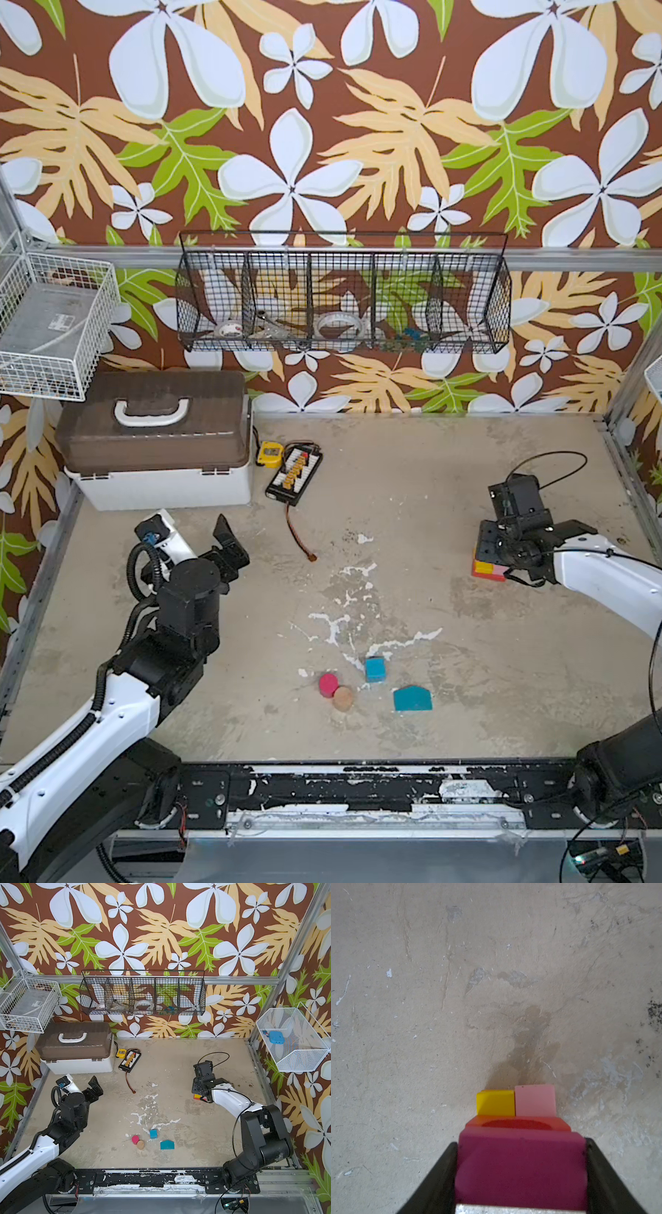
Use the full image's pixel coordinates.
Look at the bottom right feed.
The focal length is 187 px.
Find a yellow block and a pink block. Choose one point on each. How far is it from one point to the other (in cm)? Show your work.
Yellow block: pixel (495, 1104), depth ~ 13.7 cm
Pink block: pixel (535, 1101), depth ~ 13.5 cm
Gap across the image ~ 2.9 cm
Depth gap = 13.7 - 13.5 = 0.2 cm
Distance = sqrt(gap across the image**2 + depth gap**2) = sqrt(2.9**2 + 0.2**2) = 2.9 cm
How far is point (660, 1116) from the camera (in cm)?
15.9
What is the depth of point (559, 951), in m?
0.181
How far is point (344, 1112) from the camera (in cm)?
16.7
